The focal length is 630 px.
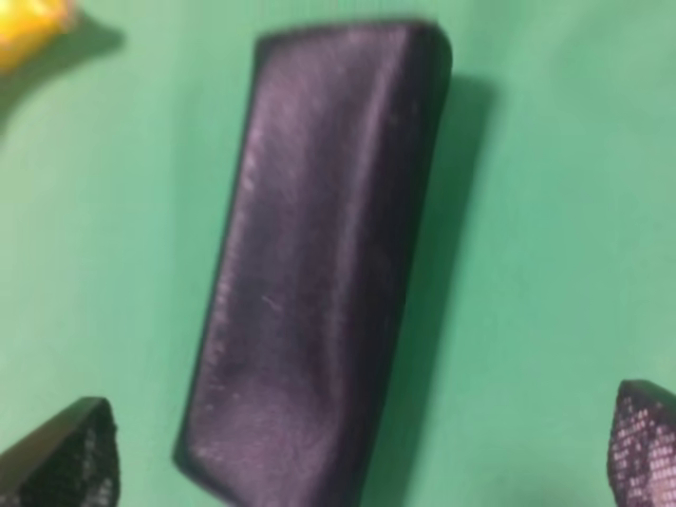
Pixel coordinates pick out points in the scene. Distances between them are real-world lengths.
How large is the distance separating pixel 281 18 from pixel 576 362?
7.05 inches

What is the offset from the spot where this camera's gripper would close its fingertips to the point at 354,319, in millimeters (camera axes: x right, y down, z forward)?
(2, -10, 95)

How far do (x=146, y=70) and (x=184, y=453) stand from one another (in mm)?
160

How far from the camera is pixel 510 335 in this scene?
0.238 m

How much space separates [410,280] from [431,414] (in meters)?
0.051

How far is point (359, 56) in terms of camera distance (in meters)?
0.217

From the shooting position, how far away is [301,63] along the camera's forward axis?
8.95 inches

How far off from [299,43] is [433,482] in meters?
0.168

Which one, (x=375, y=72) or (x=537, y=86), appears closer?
(x=375, y=72)

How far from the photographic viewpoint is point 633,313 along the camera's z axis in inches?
9.08

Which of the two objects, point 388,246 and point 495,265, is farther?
point 495,265

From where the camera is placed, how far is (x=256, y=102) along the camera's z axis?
23.4 cm

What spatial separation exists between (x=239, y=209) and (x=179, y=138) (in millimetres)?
58

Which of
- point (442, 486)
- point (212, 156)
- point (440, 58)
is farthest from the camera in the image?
point (212, 156)

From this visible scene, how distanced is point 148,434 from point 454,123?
0.576ft

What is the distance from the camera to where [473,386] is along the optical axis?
0.785ft

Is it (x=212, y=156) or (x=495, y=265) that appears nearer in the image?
(x=495, y=265)

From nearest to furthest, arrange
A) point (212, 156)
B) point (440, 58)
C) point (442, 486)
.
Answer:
point (440, 58)
point (442, 486)
point (212, 156)

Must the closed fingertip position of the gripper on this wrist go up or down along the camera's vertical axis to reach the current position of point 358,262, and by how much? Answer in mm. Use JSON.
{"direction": "up", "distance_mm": 29}

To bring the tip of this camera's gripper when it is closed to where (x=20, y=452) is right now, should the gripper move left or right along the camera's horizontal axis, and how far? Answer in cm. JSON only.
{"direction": "left", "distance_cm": 5.1}

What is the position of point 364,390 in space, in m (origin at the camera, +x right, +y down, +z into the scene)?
(0.010, 0.045, 0.218)

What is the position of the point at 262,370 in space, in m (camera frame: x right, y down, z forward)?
(-0.026, 0.039, 0.224)

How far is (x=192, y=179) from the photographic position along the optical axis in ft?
0.880

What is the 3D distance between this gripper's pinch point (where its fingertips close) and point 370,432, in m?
0.110

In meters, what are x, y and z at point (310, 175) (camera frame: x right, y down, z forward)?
(-0.009, -0.029, 0.222)

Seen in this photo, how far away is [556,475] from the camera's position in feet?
0.759

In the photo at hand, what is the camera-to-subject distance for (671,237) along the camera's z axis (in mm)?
230
